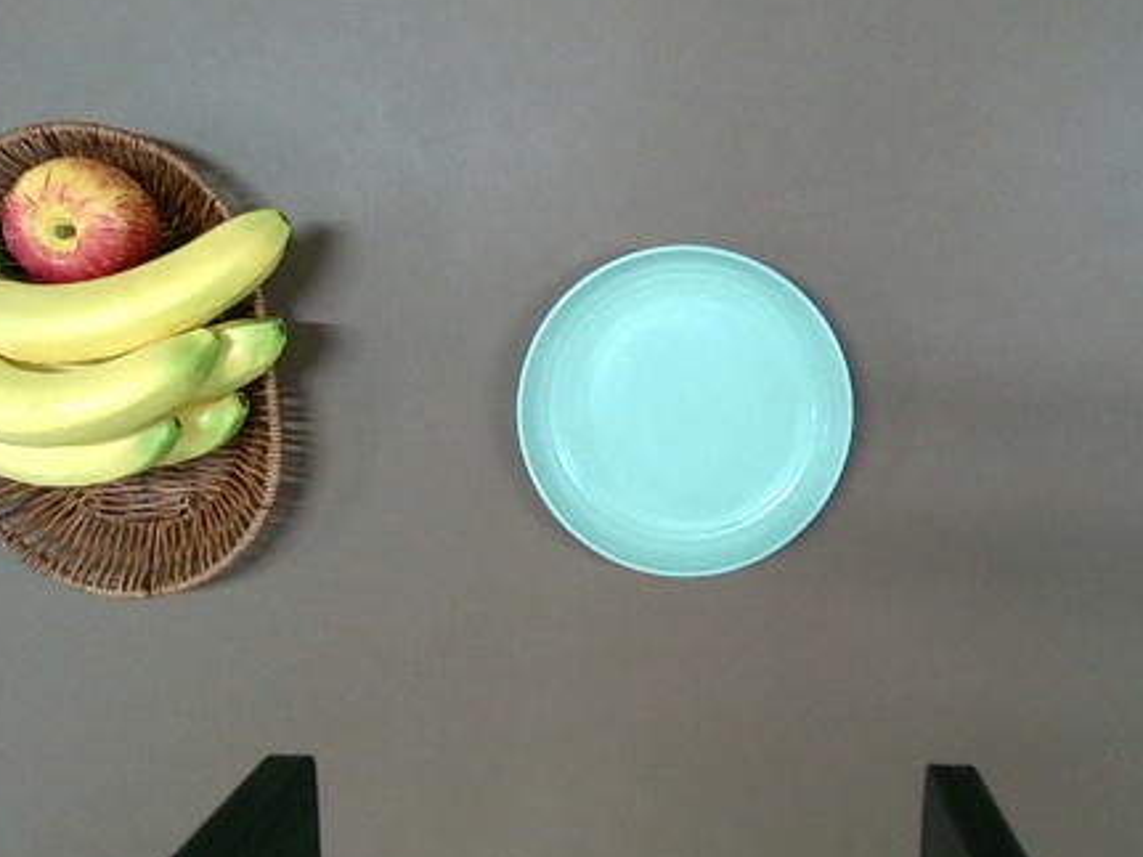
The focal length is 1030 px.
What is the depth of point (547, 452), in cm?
62.1
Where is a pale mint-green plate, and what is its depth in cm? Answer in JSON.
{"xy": [685, 415], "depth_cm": 63.0}
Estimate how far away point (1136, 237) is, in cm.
61.0
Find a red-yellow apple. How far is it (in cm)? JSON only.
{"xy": [78, 218], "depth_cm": 54.4}
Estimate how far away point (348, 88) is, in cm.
59.8
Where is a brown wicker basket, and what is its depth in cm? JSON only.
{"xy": [139, 534], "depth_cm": 63.9}
